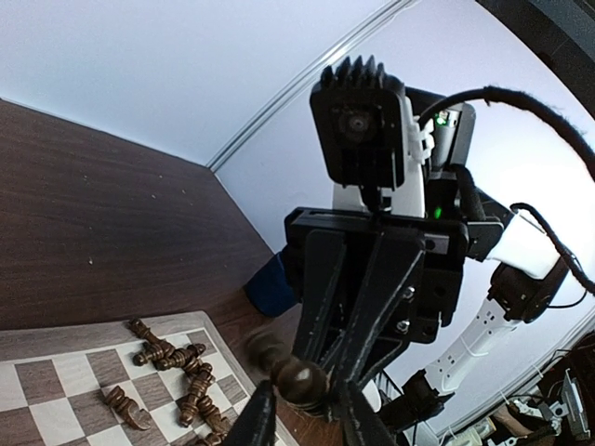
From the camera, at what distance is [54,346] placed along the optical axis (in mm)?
167

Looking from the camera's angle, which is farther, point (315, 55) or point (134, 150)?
point (315, 55)

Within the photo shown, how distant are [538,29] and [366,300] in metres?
2.947

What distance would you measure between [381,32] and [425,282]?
0.888m

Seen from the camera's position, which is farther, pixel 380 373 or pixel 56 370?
pixel 380 373

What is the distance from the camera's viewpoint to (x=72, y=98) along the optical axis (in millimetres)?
394

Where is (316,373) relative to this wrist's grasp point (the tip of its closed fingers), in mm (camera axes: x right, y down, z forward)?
(2, -8, -1)

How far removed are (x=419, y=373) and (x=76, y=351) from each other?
538 mm

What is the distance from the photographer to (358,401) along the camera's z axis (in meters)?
0.077

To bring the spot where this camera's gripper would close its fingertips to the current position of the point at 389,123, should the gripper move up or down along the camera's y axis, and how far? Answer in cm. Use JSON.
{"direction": "up", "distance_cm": 9.3}

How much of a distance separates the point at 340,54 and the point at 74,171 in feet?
2.469

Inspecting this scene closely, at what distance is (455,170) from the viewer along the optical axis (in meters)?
0.222

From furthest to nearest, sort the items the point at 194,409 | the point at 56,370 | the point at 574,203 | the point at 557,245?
the point at 574,203 > the point at 557,245 > the point at 194,409 > the point at 56,370

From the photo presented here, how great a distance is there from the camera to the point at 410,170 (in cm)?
15.1

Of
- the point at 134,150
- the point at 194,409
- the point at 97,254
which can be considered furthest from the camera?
the point at 134,150

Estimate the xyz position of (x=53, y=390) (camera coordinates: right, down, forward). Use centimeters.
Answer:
(-16.9, 10.6, 14.4)

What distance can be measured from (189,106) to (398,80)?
25.42 inches

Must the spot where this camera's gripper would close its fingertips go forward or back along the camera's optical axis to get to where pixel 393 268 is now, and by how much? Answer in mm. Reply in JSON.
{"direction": "forward", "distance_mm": 36}

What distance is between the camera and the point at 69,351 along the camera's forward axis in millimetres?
176

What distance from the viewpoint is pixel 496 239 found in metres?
0.235

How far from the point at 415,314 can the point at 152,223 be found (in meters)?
0.408

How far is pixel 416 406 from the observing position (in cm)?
49.5

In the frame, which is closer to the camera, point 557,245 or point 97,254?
point 97,254

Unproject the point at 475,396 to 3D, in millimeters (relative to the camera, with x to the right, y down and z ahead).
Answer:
(446, 432, 666)

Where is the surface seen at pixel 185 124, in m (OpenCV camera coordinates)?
(-0.280, -0.251, 0.663)

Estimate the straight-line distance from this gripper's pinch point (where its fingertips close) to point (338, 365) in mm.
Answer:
17

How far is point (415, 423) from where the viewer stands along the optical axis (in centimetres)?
50.2
